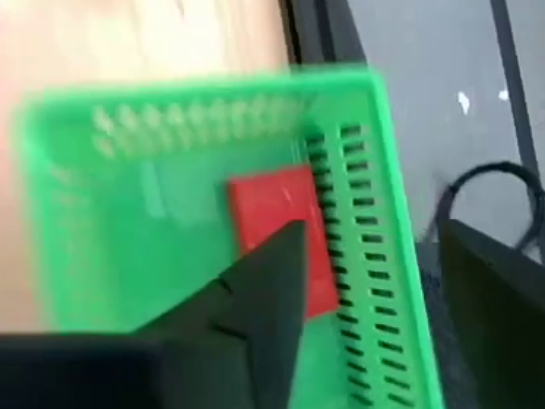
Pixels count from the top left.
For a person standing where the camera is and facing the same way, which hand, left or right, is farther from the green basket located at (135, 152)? Right
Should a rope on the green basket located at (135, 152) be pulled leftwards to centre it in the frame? No
